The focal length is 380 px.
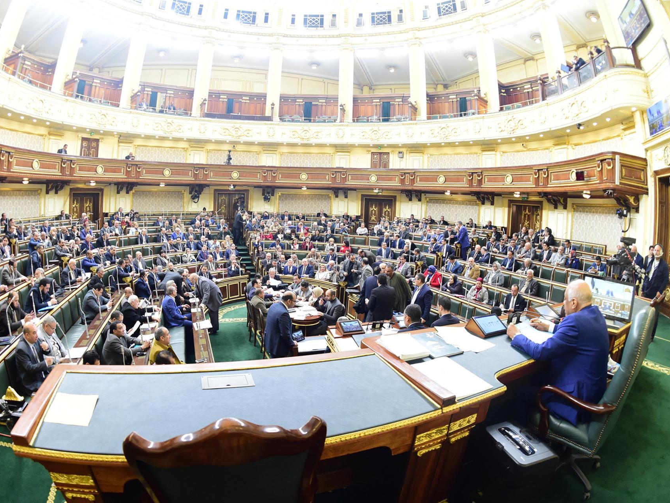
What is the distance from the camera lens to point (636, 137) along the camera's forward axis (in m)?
11.4

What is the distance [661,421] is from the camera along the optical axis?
3.87 metres

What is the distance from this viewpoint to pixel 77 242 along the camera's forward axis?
1013 centimetres

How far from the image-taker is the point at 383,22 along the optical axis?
67.4ft

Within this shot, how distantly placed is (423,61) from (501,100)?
5.24m

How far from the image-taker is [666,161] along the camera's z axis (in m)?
8.83

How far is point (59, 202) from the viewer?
53.4ft

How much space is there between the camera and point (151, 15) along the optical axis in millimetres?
18271

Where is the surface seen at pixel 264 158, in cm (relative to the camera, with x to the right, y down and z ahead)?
(-397, -518, 2097)

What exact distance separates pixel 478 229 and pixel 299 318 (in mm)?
12878

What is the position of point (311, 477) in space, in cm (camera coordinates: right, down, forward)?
(-8, 77, 127)

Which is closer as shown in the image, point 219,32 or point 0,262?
point 0,262

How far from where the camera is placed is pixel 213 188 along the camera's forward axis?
68.3 ft

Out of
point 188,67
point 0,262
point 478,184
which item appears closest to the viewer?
point 0,262

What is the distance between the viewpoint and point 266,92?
23415 millimetres

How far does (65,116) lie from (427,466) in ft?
63.6

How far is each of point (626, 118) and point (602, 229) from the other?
3.45 metres

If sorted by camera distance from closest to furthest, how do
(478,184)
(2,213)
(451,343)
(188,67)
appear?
(451,343) → (2,213) → (478,184) → (188,67)

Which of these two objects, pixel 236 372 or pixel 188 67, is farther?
pixel 188 67

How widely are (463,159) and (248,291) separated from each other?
14.9m

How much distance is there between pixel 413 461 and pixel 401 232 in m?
13.1

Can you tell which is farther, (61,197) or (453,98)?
(453,98)

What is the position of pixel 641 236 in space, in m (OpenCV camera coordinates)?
(8.08, -0.40, 10.32)
